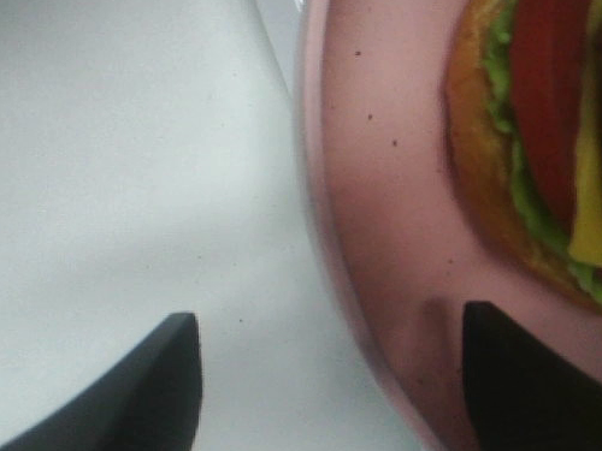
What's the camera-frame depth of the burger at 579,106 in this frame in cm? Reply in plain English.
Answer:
Around 10.4 centimetres.
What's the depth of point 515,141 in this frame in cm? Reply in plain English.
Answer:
The camera is 11.3 centimetres from point 515,141.
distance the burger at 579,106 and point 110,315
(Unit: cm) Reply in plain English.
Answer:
Around 13.2 centimetres.
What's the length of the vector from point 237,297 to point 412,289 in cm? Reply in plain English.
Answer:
Best guess: 6.9 centimetres.
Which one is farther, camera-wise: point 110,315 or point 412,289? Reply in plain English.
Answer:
I'd go with point 110,315.
